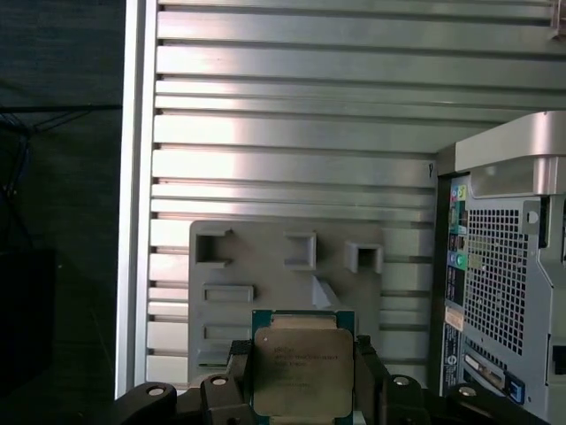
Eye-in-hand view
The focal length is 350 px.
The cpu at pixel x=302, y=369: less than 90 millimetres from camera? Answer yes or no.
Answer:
no
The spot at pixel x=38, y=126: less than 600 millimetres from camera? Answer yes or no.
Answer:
no
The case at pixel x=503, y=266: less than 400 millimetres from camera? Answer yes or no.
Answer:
yes
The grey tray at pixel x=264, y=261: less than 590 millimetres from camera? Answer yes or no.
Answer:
yes
